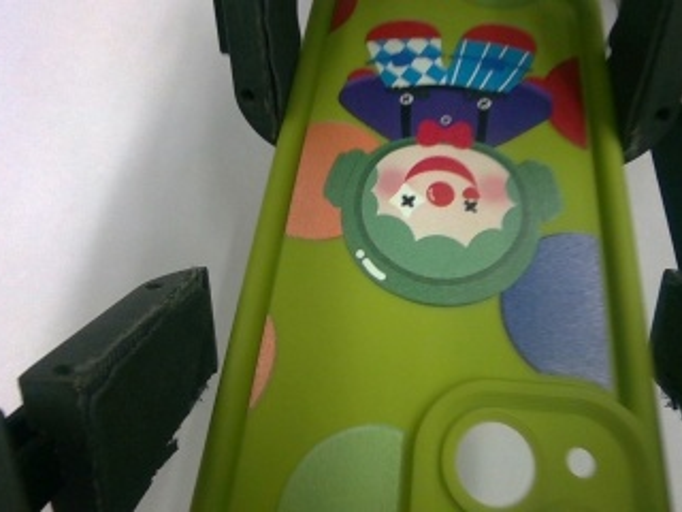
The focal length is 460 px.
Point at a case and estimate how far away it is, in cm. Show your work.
Pixel: (440, 321)
Edges: (252, 256), (636, 256)
Span in pixels = 636 - 252 = 384 px
Real span ≈ 7.0 cm
Depth = focal length * real span / span in pixels = 460 * 7.0 / 384 = 8.4 cm
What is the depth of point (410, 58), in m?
0.104
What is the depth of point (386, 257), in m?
0.085
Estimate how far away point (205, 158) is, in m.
0.188
